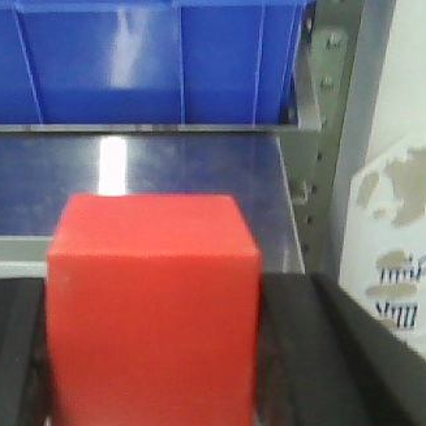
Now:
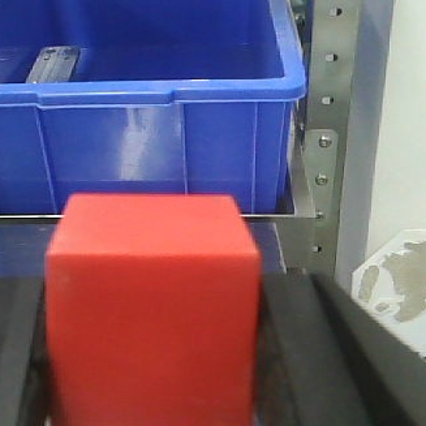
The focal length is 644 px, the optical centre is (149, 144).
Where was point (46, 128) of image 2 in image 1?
[27, 32]
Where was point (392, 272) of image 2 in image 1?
[393, 178]
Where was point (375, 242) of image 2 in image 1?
[377, 148]
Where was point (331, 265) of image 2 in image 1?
[331, 171]
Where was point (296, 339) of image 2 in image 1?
on the gripper
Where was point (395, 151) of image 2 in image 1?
[406, 52]
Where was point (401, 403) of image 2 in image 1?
on the gripper
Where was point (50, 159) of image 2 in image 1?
[33, 67]
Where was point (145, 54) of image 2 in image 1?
out of view
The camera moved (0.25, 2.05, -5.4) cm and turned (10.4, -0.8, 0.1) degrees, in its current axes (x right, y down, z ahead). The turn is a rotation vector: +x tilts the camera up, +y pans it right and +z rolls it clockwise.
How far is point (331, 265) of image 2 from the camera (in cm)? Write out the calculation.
Match in image 1: (331, 171)
Lens distortion: small
Corrected for the turn = (331, 171) rotated by (-10.4, 0.8, -0.1) degrees = (346, 290)
Shift in y = 290 - 265 = 25 px
Pixels from centre = 290 - 144 = 146 px
Depth = (focal length * move down - pixels from centre * move ahead) / shift = (644 * 2.05 - 146 * (-5.4)) / 25 = (1320.2 - (-788.4)) / 25 = 2108.6 / 25 = 84.3 cm
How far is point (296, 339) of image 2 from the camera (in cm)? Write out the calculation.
Match in image 1: it moves with the camera, so can't triangulate
Depth by eye ≈ 9.2 cm
